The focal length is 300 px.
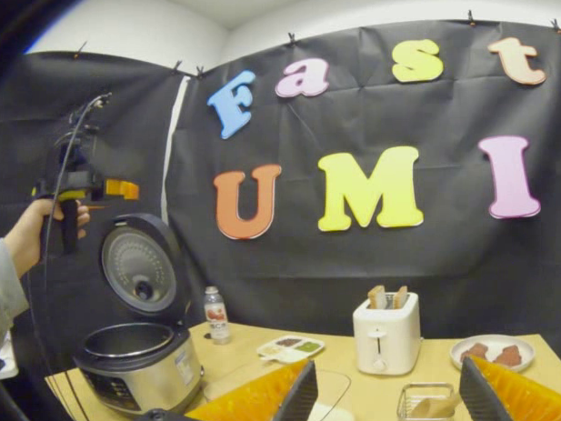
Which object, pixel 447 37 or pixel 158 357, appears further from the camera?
pixel 447 37

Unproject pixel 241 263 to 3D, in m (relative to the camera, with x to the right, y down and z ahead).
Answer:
(-0.158, 0.222, 1.117)

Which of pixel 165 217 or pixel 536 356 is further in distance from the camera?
pixel 165 217

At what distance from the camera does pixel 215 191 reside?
1.260m

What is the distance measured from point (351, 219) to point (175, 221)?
0.790m

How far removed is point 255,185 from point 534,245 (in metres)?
1.000

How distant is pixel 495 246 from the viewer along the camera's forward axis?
0.676 metres

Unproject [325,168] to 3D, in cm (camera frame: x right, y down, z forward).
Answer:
(15.5, -16.9, 102.8)

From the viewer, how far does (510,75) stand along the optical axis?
0.714 meters

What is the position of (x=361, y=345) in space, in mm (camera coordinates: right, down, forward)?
(156, 325, 542)

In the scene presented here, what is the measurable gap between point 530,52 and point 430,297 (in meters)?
1.159

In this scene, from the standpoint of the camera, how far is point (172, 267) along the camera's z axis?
56.5 cm

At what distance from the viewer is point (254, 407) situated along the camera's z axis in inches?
3.62

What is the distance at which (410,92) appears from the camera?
3.003ft

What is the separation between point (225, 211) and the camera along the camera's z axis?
1.187 metres

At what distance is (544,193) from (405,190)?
17.85 inches

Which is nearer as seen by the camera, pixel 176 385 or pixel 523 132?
pixel 176 385

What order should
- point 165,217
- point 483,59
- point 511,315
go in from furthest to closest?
point 165,217
point 483,59
point 511,315

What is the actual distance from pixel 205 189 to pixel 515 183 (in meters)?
1.180

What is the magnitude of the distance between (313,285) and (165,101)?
117.6 centimetres

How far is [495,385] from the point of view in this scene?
0.246 feet

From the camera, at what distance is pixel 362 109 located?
1.005 meters

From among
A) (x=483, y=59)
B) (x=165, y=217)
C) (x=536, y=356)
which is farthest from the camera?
(x=165, y=217)
